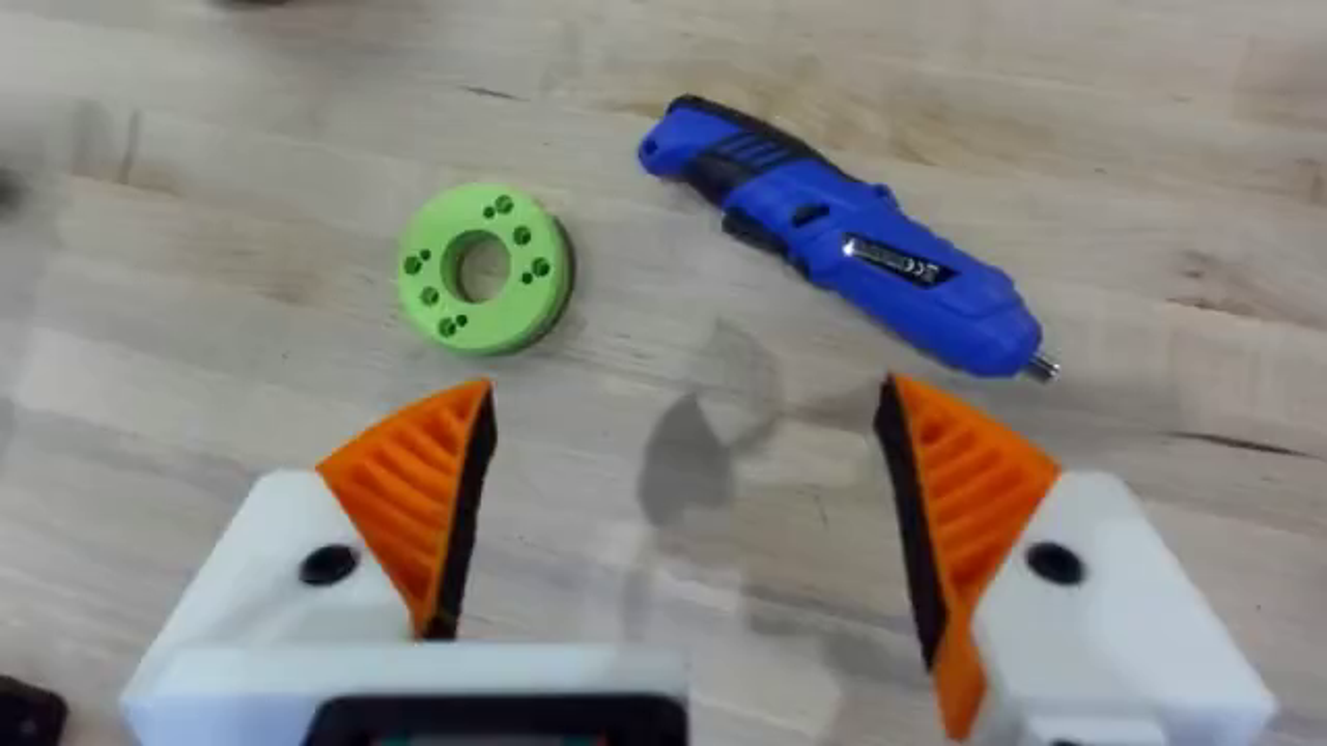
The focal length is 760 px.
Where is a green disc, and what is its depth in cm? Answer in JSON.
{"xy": [477, 214], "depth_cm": 38.9}
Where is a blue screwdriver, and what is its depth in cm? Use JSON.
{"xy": [826, 218], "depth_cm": 34.2}
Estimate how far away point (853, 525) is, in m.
0.37
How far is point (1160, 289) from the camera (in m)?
0.36
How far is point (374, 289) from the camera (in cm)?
41.7
